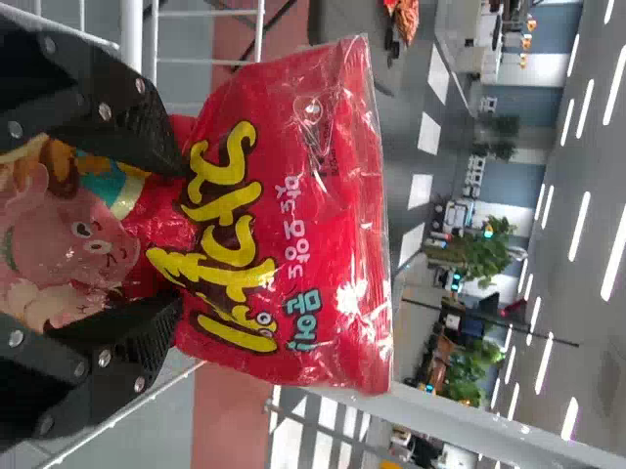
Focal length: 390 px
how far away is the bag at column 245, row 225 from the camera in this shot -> The z-distance from the camera to the bag at column 245, row 225 is 16.6 cm.
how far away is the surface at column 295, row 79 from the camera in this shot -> The z-distance from the camera to the surface at column 295, row 79 is 16.4 cm.
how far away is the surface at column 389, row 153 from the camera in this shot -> The z-distance from the camera to the surface at column 389, row 153 is 458.4 cm.
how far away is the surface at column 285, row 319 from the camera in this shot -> The z-distance from the camera to the surface at column 285, row 319 is 17.3 cm.
